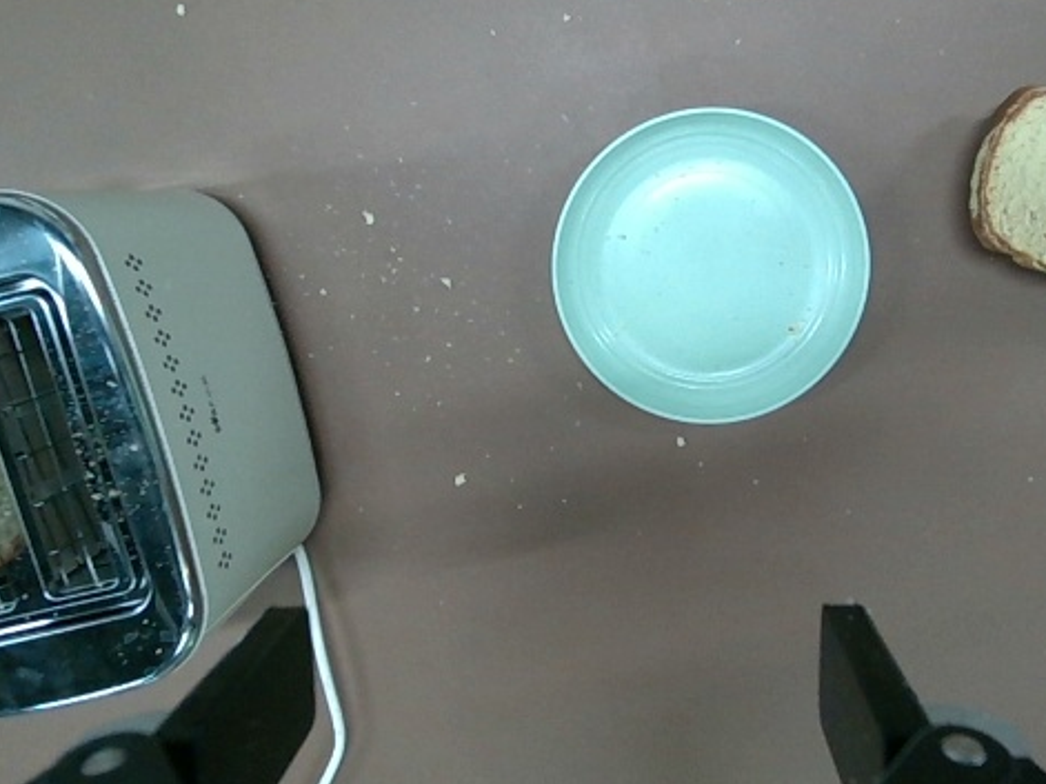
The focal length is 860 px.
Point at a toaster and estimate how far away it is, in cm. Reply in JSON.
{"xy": [152, 418], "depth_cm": 40.2}
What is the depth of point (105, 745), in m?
0.10
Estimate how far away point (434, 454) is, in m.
0.58
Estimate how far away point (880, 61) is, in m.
0.54
